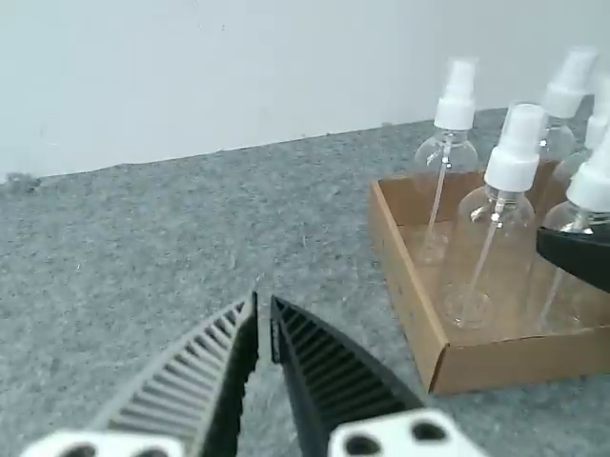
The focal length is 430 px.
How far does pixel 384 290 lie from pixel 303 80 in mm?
305

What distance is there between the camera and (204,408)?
0.085m

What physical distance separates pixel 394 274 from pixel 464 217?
0.070m

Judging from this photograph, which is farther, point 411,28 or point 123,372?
point 411,28

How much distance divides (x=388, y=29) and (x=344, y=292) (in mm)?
335

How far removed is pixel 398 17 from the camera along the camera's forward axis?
49.4 centimetres

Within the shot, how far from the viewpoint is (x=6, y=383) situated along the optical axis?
292 mm

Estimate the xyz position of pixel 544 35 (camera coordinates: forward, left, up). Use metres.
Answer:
(0.535, -0.299, 0.246)

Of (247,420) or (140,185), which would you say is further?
(140,185)

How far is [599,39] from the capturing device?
1.811ft

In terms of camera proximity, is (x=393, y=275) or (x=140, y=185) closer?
(x=393, y=275)

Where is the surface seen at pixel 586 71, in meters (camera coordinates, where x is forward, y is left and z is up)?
(0.287, -0.188, 0.108)

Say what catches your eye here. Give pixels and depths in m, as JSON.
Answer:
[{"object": "box", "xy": [496, 357], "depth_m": 0.245}, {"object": "white wall", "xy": [239, 67], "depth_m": 0.498}]

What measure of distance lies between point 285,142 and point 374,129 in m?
0.113

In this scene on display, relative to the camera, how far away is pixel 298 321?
12.1 centimetres

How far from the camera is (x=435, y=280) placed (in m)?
0.350

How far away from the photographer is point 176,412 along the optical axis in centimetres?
8.4

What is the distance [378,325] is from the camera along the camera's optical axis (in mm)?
314
